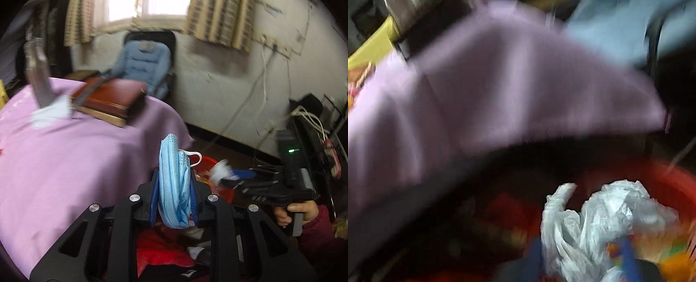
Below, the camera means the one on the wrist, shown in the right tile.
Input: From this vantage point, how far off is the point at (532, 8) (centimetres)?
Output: Roughly 139.1 cm from the viewpoint.
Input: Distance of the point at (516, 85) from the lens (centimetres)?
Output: Around 20.0 cm.
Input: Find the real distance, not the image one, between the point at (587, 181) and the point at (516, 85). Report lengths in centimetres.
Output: It's about 14.8 cm.
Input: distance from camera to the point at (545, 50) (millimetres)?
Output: Around 195 mm.
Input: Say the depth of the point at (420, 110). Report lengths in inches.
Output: Around 8.1 in.
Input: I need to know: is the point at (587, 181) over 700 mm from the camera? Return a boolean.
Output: false
